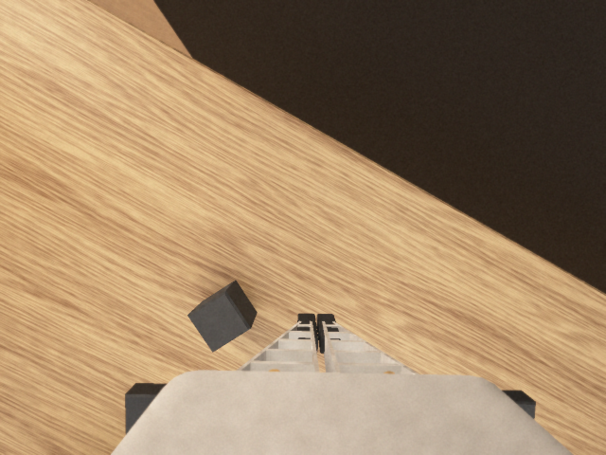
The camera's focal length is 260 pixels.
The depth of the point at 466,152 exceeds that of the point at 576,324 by 24.0cm.
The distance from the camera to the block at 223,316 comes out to 17.2cm.
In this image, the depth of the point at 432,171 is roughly 59.5cm.
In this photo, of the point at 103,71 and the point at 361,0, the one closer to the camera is the point at 103,71.
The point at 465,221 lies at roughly 20.3cm from the camera.
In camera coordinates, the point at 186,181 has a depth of 19.7cm.
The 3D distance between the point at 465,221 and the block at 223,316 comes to 19.4cm.
